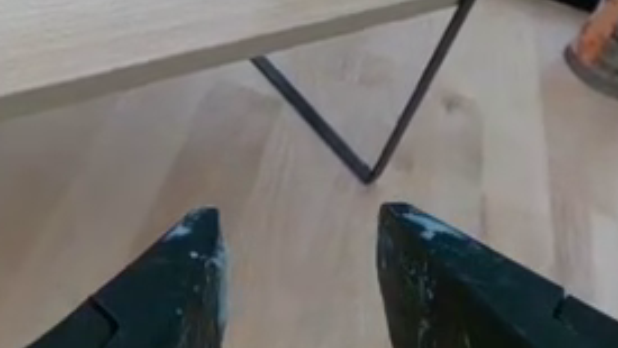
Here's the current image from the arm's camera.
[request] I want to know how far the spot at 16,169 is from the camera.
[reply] 38.4 cm
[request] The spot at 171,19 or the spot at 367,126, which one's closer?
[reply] the spot at 171,19
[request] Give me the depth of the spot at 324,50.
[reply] 54.6 cm
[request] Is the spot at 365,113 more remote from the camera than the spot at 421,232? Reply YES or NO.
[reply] YES
